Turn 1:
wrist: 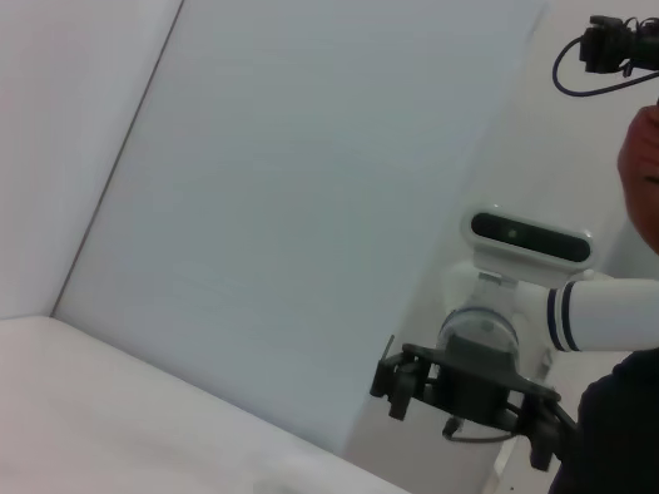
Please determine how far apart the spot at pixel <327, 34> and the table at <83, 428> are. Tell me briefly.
That's roughly 513 millimetres.
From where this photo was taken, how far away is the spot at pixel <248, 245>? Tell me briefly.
It's roughly 907 millimetres from the lens.
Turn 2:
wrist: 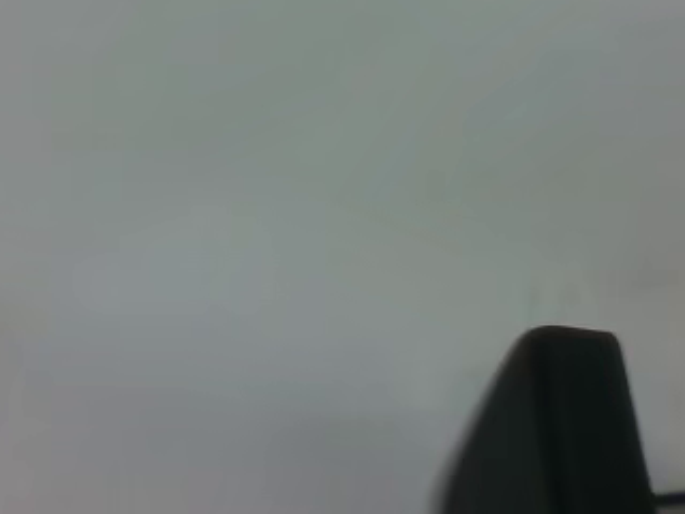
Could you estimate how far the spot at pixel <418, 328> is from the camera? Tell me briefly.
Its depth is about 330 millimetres.
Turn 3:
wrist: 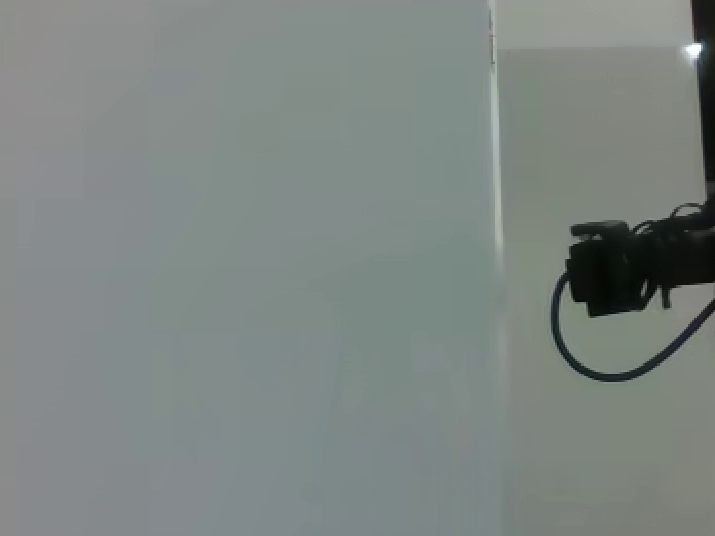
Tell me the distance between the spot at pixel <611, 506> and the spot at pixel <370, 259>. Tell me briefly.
~1156 millimetres
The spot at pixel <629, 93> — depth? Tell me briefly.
It's 2162 millimetres away.
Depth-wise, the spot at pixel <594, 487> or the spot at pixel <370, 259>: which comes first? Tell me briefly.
The spot at pixel <370, 259>, it seems.
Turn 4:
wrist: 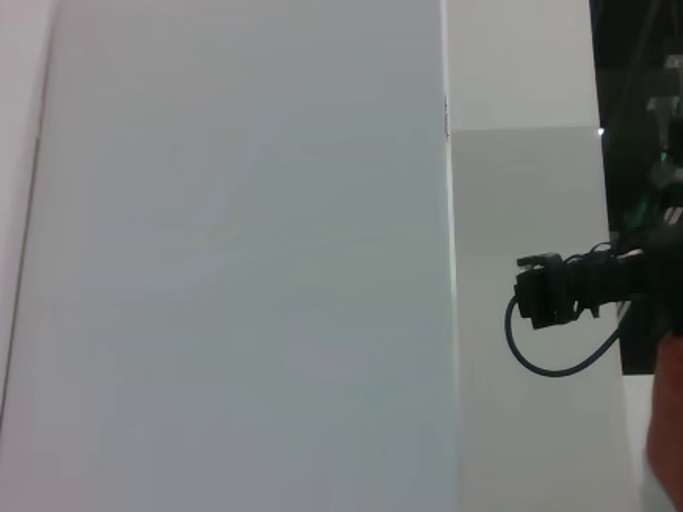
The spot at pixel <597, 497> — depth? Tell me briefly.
Its depth is about 1837 millimetres.
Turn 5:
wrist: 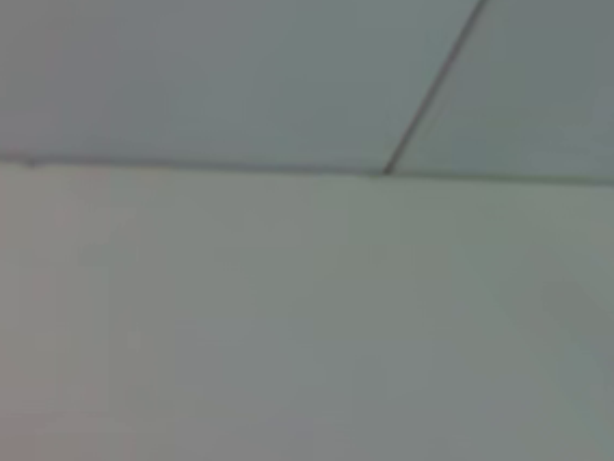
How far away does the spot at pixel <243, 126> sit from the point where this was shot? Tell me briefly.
407 millimetres from the camera.
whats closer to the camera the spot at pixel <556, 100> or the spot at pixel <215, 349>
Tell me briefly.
The spot at pixel <215, 349>, I think.
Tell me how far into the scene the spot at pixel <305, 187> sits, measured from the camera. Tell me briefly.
Looks like 431 millimetres.
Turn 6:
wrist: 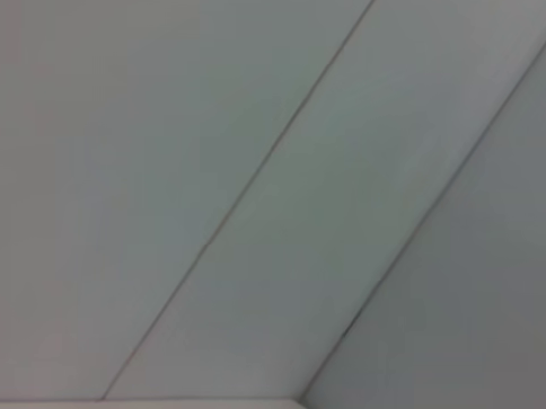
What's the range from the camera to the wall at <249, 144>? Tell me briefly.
Looks like 510 millimetres.
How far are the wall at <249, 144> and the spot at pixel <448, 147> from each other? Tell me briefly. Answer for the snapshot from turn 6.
~368 millimetres
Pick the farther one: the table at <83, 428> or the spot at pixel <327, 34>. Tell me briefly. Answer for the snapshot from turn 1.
The spot at pixel <327, 34>, it's more distant.
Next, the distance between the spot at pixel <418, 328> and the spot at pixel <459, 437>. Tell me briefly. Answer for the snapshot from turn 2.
Straight line: 33 millimetres.
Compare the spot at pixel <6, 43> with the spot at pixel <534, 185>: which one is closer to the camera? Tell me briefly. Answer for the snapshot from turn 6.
Closer: the spot at pixel <6, 43>
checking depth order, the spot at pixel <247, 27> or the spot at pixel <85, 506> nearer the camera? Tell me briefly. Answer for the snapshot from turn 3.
The spot at pixel <85, 506>, I think.
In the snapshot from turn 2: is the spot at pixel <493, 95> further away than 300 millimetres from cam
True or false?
True
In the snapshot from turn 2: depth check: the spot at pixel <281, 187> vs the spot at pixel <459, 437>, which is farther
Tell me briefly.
That would be the spot at pixel <281, 187>.
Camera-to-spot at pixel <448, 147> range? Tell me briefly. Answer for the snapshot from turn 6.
It's 803 millimetres away.
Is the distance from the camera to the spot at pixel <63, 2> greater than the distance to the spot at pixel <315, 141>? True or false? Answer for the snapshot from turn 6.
False
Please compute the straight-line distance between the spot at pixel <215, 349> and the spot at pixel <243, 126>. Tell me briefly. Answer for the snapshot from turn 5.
Approximately 92 millimetres.
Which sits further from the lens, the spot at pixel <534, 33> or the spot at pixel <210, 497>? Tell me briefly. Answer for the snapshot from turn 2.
My answer is the spot at pixel <534, 33>.
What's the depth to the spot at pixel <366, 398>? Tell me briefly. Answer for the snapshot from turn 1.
The camera is 898 millimetres from the spot at pixel <366, 398>.
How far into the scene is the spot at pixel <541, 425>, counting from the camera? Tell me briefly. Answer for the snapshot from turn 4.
Estimated at 1905 millimetres.
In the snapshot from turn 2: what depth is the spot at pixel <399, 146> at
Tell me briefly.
Looks like 372 millimetres.
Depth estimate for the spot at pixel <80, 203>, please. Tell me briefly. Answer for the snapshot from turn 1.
Somewhere near 896 millimetres.
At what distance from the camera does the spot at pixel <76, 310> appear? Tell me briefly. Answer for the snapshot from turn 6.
Close to 468 millimetres.
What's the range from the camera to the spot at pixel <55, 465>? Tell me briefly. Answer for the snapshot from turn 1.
Its depth is about 577 millimetres.
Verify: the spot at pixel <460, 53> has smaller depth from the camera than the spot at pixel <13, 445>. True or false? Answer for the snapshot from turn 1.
False
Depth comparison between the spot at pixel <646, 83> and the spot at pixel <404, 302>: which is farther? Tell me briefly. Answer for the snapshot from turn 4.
The spot at pixel <646, 83> is more distant.
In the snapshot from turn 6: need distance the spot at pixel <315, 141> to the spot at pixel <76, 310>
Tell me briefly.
Around 237 millimetres, point to point.
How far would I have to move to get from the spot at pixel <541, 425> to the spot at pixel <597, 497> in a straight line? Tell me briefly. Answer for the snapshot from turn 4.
~176 millimetres
